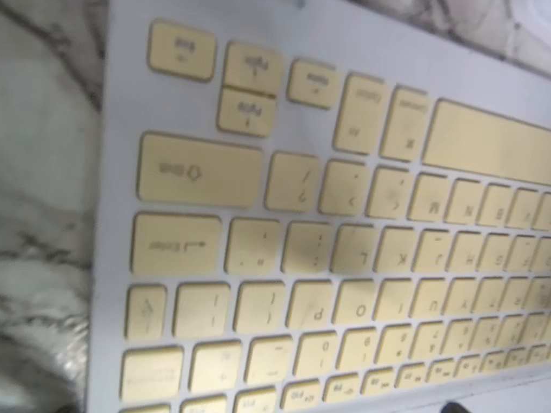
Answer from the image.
Seen from the camera, the pale yellow keypad at (180, 51) lies at a depth of 77 mm.
